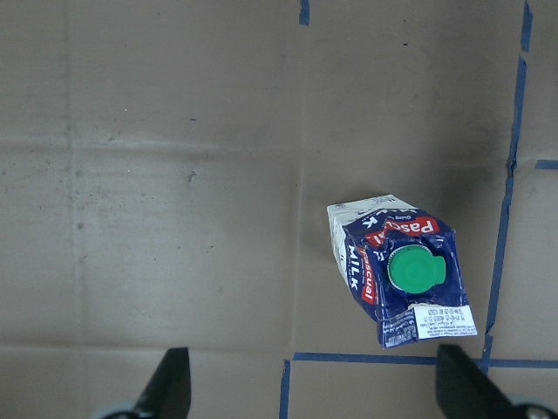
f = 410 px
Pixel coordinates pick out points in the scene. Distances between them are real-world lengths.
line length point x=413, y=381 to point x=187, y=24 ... 48 cm.
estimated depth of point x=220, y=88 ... 43 cm.
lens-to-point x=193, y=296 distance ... 47 cm.
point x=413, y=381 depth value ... 49 cm.
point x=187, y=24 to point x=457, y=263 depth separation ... 16 cm.
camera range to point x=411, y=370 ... 49 cm.
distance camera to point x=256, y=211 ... 46 cm.
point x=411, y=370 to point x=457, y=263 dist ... 27 cm.
